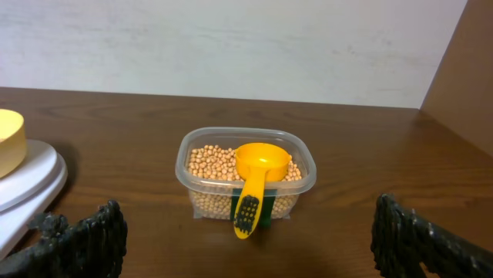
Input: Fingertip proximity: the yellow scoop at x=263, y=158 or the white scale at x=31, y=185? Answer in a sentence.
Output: Looking at the yellow scoop at x=263, y=158 and the white scale, the one closer to the robot's fingers is the yellow scoop.
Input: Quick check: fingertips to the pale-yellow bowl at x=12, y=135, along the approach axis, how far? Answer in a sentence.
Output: In the pointing direction, the distance still to close between the jaws and the pale-yellow bowl is 6.7 inches.
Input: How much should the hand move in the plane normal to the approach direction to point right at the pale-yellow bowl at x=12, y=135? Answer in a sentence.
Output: In the gripper's frame, pointing the fingers straight at the pale-yellow bowl at x=12, y=135 calls for a shift of 9.8 inches to the left and 1.5 inches down.
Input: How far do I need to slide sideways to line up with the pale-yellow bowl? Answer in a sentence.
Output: Measured left/right from the fingertips, the pale-yellow bowl sits 9.8 inches to the left.
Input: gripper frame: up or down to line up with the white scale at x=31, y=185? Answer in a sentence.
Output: In the gripper frame, the vertical direction toward the white scale at x=31, y=185 is down.
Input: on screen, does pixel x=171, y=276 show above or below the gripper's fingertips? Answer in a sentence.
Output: In the picture, pixel x=171, y=276 is below the gripper's fingertips.
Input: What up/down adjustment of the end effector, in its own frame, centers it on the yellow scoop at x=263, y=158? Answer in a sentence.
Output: The up/down move of the end effector in its own frame that lines it up with the yellow scoop at x=263, y=158 is 3.2 inches down.
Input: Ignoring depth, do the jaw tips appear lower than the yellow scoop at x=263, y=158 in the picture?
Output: Yes.
